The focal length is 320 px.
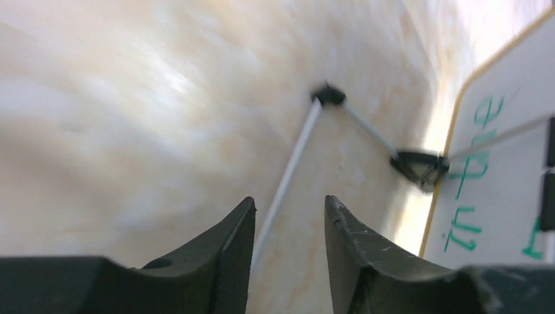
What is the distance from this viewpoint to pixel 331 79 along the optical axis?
0.209 m

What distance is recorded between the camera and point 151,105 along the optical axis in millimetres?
141

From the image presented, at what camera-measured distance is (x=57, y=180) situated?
0.122 m

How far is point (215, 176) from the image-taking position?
0.161m

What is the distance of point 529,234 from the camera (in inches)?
5.73

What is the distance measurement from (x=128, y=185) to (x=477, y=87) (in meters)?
0.257

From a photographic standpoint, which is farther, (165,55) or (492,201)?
(492,201)

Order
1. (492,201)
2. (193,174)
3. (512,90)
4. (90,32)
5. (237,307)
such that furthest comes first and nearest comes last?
1. (512,90)
2. (492,201)
3. (193,174)
4. (90,32)
5. (237,307)

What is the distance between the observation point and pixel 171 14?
0.475ft

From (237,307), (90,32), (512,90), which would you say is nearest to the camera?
(237,307)

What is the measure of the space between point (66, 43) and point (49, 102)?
2.3cm

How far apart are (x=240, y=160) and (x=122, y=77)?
0.067 metres

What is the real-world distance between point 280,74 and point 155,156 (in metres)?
0.083

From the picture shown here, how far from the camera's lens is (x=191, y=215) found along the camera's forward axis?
15.4 cm

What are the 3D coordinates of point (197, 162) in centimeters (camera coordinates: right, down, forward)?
(-3.9, 0.3, 15.5)

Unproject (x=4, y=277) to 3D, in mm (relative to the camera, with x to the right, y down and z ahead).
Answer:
(-29, 13, 34)

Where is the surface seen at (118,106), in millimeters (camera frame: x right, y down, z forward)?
(-66, -21, 134)

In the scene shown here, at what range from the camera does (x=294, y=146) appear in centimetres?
19.2

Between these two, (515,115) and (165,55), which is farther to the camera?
(515,115)

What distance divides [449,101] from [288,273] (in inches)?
9.60

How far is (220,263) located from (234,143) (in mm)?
96

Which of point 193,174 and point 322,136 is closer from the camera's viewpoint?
point 193,174

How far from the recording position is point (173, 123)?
0.147m
